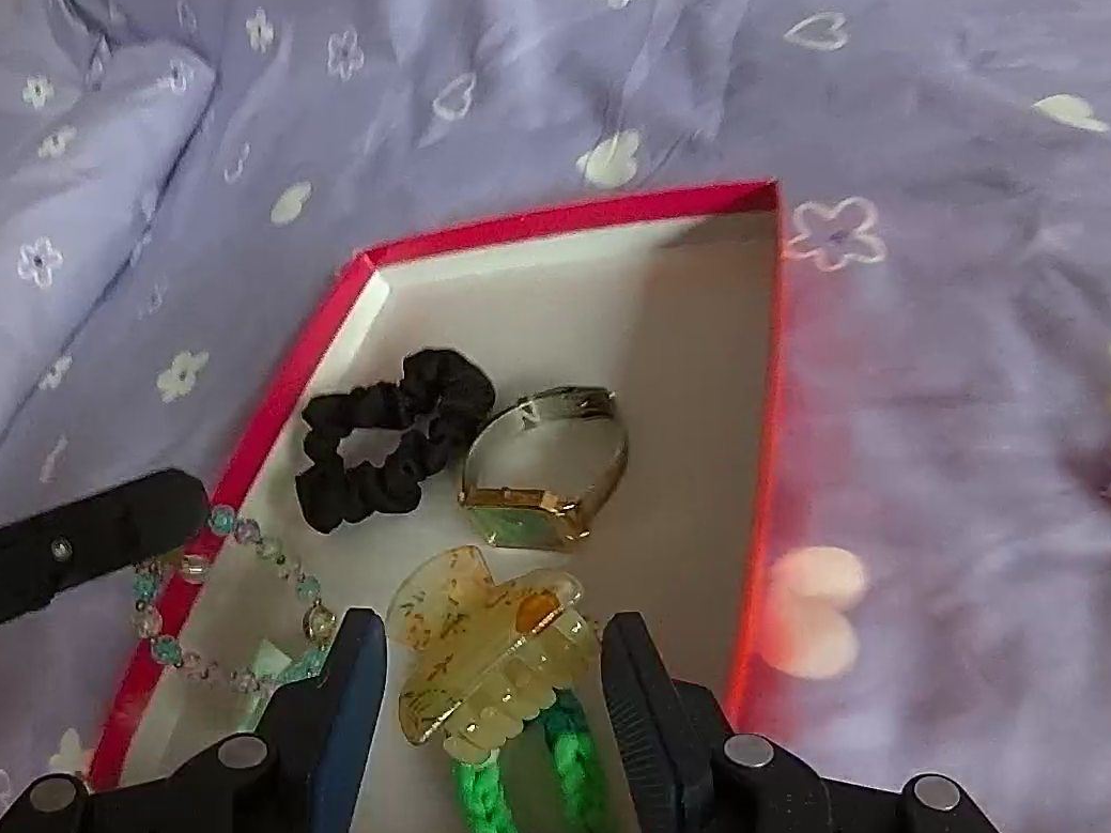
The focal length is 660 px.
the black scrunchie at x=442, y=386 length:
8.5 cm
